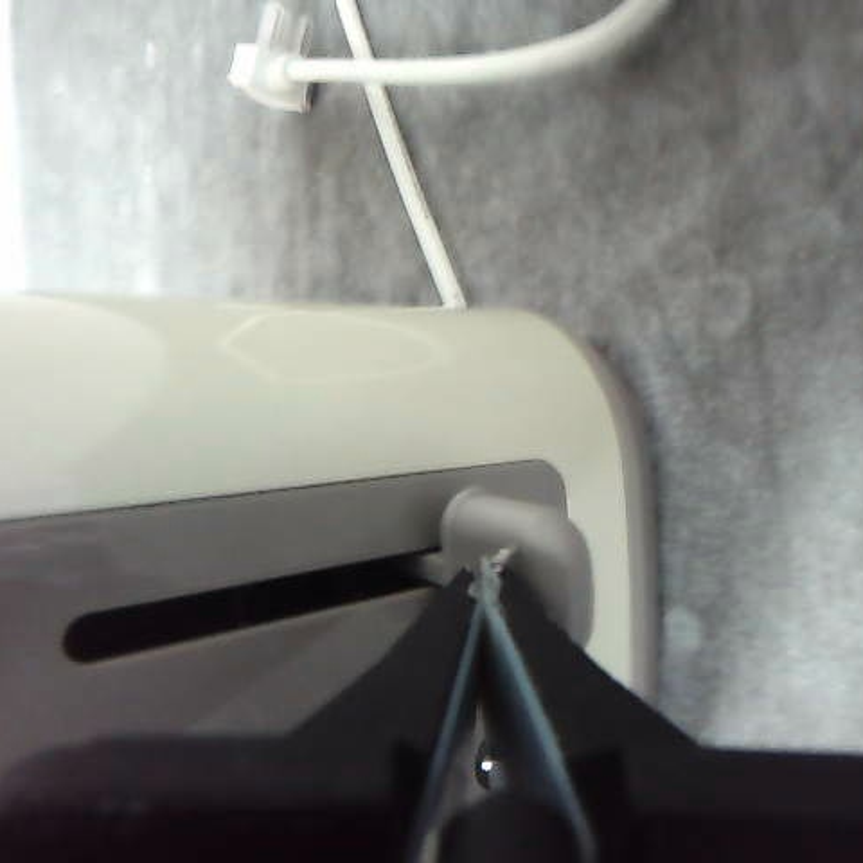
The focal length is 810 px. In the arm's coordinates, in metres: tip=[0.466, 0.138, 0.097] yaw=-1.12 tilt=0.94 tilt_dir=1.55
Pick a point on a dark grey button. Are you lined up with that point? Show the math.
Dark grey button: at (516, 538)
Going straight down, the gripper lands at: (559, 576)
Gap right in the picture ≈ -0.005 m
Gap up in the picture ≈ 0.007 m
Picture right, in the arm's axes = (cos(yaw), sin(yaw)) = (cos(-1.12), sin(-1.12)) = (0.436, -0.900)
Picture up, in the arm's axes = (-sin(yaw), cos(yaw)) = (0.900, 0.436)
Move = gap right × picture right + gap up × picture up = -0.005 × (0.436, -0.900) + 0.007 × (0.900, 0.436) = (0.004, 0.008) m
New position = tip + move = (0.466, 0.138) + (0.004, 0.008) = (0.470, 0.146) m
Length of the move = √(0.004² + 0.008²) = 0.009 m
Lined up (within 0.02 m)? 0.009 < 0.02, so yes
